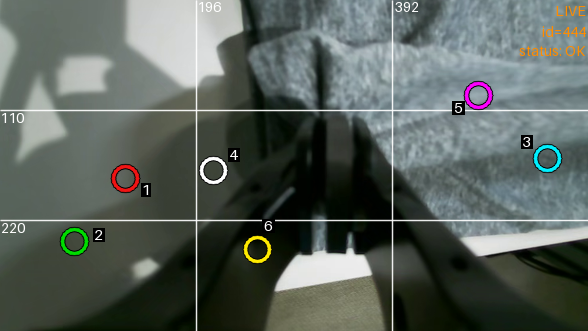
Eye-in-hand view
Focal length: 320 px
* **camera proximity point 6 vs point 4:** point 6
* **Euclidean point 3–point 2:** 280 millimeters
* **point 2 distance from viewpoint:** 173 millimeters
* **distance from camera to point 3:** 191 millimeters
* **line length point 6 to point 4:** 98 millimeters
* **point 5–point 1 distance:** 195 millimeters
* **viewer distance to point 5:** 173 millimeters
